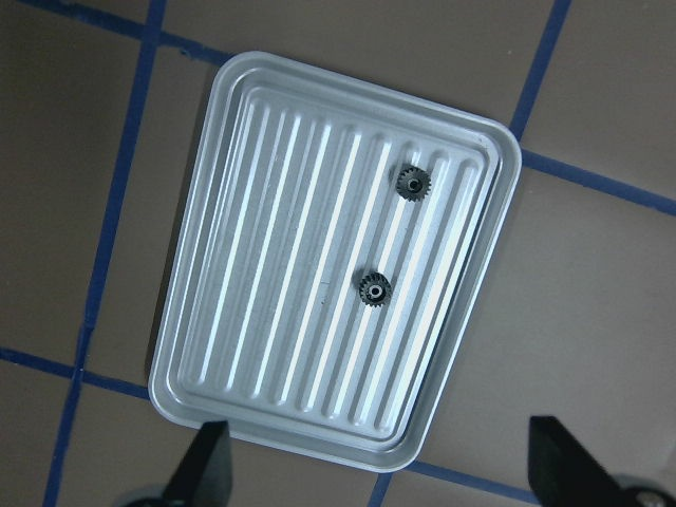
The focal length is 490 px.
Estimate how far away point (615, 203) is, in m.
0.333
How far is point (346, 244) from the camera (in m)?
0.334
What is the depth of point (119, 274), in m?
0.339
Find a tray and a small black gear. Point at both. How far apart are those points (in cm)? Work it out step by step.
Tray: at (273, 343), depth ≈ 34.8 cm
Small black gear: at (414, 182), depth ≈ 31.7 cm
Difference across the image ≈ 14.6 cm
Depth difference = 34.8 - 31.7 = 3.1 cm
Straight-line distance = √(difference across the image² + depth difference²) = √(14.6² + 3.1²) = 14.9 cm
